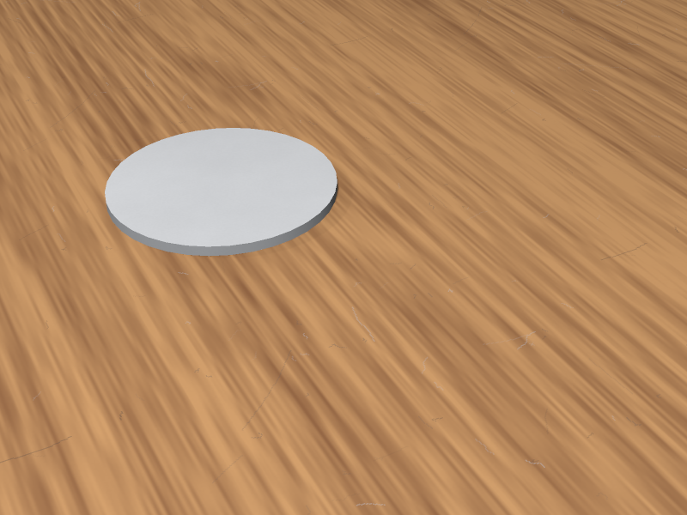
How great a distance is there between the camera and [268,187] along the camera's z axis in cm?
41.6

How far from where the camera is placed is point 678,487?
293 millimetres

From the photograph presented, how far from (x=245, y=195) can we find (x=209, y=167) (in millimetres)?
26

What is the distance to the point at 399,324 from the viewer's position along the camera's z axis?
1.156 feet

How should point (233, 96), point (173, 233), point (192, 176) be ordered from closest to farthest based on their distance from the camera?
1. point (173, 233)
2. point (192, 176)
3. point (233, 96)

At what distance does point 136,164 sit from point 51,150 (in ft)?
0.142

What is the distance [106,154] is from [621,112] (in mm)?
222

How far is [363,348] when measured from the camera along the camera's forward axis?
342mm

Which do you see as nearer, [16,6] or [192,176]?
[192,176]

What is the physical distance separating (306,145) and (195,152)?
0.045m

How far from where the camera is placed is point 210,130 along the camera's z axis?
1.491 ft

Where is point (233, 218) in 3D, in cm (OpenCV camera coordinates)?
(-4.1, -1.4, 39.8)

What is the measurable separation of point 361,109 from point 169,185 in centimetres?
10.4

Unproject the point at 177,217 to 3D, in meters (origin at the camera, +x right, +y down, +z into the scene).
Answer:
(-0.061, -0.015, 0.399)

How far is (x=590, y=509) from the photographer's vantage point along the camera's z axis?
28.7 cm

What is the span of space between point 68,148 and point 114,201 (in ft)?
0.187

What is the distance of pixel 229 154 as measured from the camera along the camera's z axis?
43.8 centimetres

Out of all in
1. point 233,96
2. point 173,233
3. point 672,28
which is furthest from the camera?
point 672,28

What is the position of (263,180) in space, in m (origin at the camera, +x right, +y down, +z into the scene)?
(-0.031, -0.030, 0.420)

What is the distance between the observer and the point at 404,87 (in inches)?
19.54

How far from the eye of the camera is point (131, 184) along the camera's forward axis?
0.419 m
